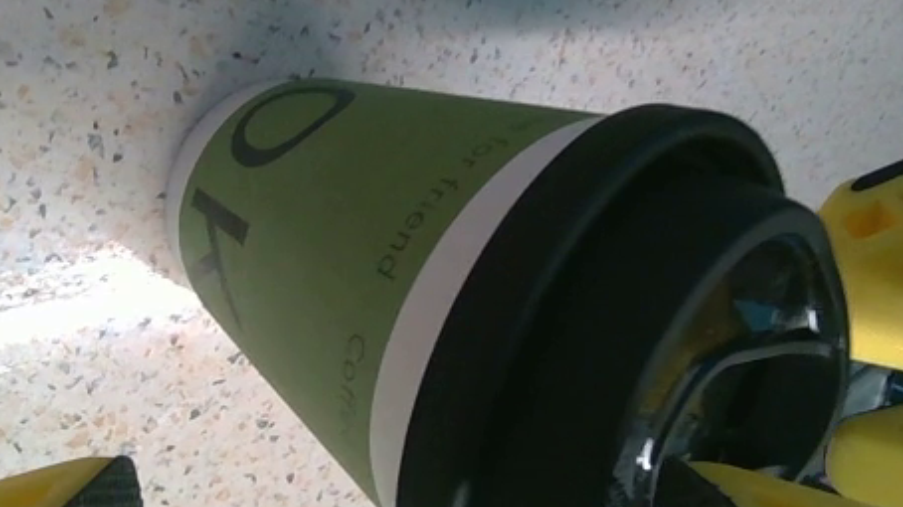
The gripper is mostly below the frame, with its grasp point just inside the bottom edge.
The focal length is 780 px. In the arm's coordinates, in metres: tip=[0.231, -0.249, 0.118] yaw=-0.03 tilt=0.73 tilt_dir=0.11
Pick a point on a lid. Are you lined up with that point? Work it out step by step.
Lid: pixel (545, 392)
Spot straight below the gripper: (76, 234)
Error right in the picture: about 0.017 m
Error up in the picture: about 0.012 m (measured in the arm's xy plane; from this camera angle, the point appears below the landing spot)
Picture right, in the arm's axes = (cos(yaw), sin(yaw)) = (cos(-0.03), sin(-0.03)) = (1.000, -0.030)
Picture up, in the arm's axes = (-sin(yaw), cos(yaw)) = (0.030, 1.000)
Move = error right * picture right + error up * picture up = 0.017 * (1.000, -0.030) + 0.012 * (0.030, 1.000) = (0.017, 0.011) m
Goal = tip + move = (0.231, -0.249) + (0.017, 0.011) = (0.248, -0.238) m
Distance to move = sqrt(0.017^2 + 0.011^2) = 0.02025 m
Lined up (within 0.02 m)? 0.02025 >= 0.02, so no
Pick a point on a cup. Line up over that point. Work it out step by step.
Cup: pixel (347, 237)
Spot straight below the gripper: (76, 234)
Error right in the picture: about 0.018 m
Error up in the picture: about 0.018 m
Picture right, in the arm's axes = (cos(yaw), sin(yaw)) = (cos(-0.03), sin(-0.03)) = (1.000, -0.030)
Picture up, in the arm's axes = (-sin(yaw), cos(yaw)) = (0.030, 1.000)
Move = error right * picture right + error up * picture up = 0.018 * (1.000, -0.030) + 0.018 * (0.030, 1.000) = (0.019, 0.017) m
Goal = tip + move = (0.231, -0.249) + (0.019, 0.017) = (0.250, -0.232) m
Distance to move = sqrt(0.019^2 + 0.017^2) = 0.025 m
Lined up before the move (within 0.02 m)? 0.025 >= 0.02, so no
